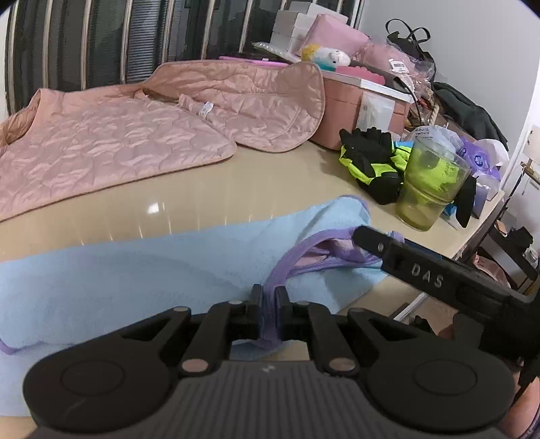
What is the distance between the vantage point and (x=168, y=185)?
0.28 m

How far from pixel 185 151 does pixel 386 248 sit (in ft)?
0.98

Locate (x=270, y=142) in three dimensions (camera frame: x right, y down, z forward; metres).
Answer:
(0.002, -0.154, 0.424)

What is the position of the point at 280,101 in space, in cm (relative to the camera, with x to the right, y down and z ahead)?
(2.4, -27.3, 48.7)

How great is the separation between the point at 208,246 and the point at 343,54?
50.8cm

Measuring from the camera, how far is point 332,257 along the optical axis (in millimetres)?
207

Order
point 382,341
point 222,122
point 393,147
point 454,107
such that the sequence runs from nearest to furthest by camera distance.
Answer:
point 382,341 < point 393,147 < point 222,122 < point 454,107

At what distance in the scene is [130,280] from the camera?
0.17m

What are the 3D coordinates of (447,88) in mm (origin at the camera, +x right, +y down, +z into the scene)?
(573, -457, 568)

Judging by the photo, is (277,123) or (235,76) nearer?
(277,123)

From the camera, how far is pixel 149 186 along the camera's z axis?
27.6 cm

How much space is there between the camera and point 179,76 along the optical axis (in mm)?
535

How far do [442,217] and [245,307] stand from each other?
15.14 inches

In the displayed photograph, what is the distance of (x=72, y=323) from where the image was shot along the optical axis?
129mm

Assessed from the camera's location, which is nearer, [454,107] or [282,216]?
[282,216]

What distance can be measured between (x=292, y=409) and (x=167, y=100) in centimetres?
74.2

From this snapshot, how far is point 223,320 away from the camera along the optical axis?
0.09 meters

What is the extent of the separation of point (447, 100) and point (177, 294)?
0.83 meters

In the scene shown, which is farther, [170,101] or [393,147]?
[170,101]

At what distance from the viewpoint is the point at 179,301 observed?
6.57 inches

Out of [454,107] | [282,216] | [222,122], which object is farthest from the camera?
[454,107]

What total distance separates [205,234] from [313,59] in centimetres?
48.8

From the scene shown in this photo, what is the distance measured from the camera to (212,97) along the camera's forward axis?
57.7 cm
